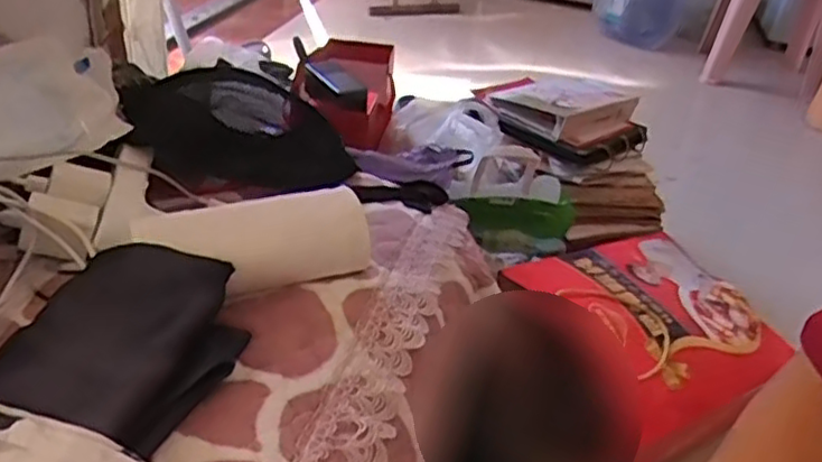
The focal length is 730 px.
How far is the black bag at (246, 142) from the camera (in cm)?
81.0
